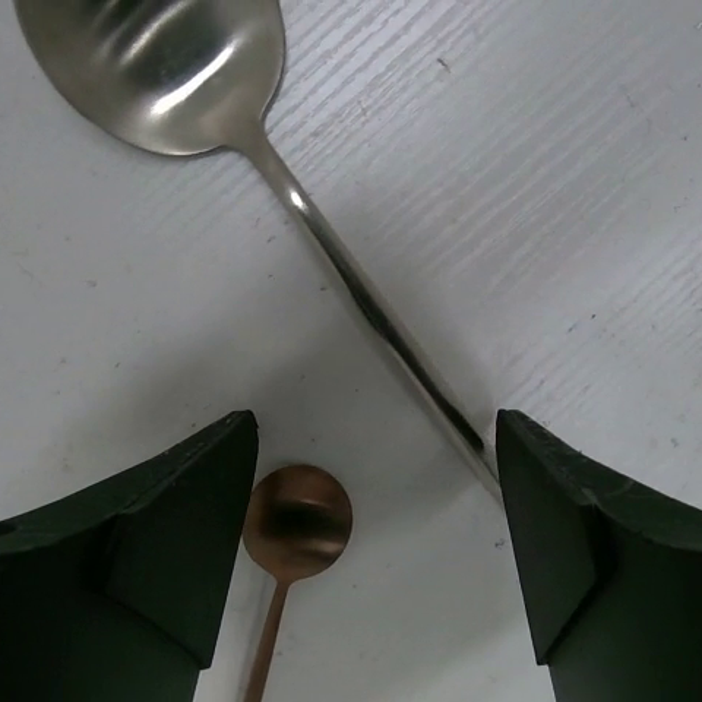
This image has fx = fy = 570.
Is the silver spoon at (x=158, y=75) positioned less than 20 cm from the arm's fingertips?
Yes.
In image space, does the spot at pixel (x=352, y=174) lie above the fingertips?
Yes.
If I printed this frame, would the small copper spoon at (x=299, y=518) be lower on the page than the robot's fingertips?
Yes.
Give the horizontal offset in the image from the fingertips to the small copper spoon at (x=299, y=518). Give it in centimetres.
Left: 2.0 cm.
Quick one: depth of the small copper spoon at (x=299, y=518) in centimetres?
15.3 cm.
